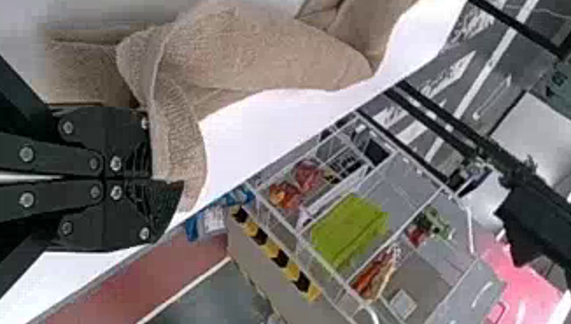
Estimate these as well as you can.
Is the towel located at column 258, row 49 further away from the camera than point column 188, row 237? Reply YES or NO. NO
